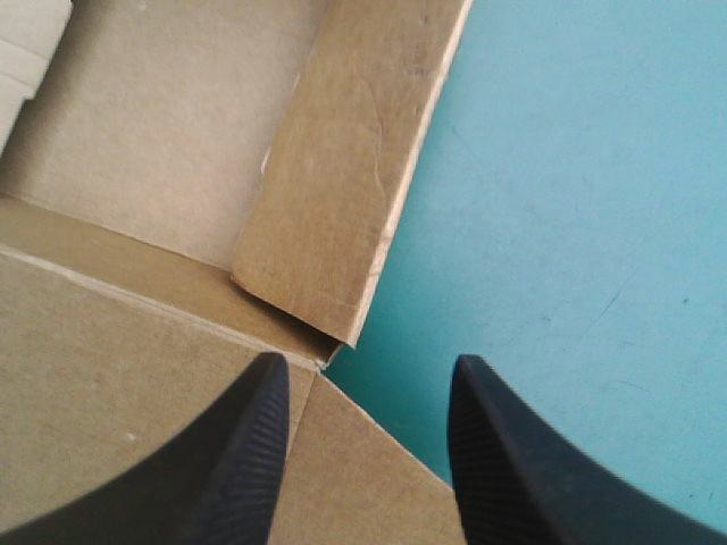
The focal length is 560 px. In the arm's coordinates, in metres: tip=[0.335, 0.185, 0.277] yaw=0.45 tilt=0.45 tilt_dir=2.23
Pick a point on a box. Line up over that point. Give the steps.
Box: pixel (134, 153)
Going straight down, the gripper lands at: (397, 331)
Error right in the picture ≈ -0.155 m
Error up in the picture ≈ 0.099 m
Picture right, in the arm's axes = (cos(yaw), sin(yaw)) = (cos(0.45), sin(0.45)) = (0.900, 0.435)
Picture up, in the arm's axes = (-sin(yaw), cos(yaw)) = (-0.435, 0.900)
Move = error right * picture right + error up * picture up = -0.155 * (0.900, 0.435) + 0.099 * (-0.435, 0.900) = (-0.183, 0.022) m
Goal = tip + move = (0.335, 0.185) + (-0.183, 0.022) = (0.152, 0.207) m
Distance to move = sqrt((-0.183)^2 + 0.022^2) = 0.184 m
Already lined up (within 0.02 m)? 0.184 >= 0.02, so no
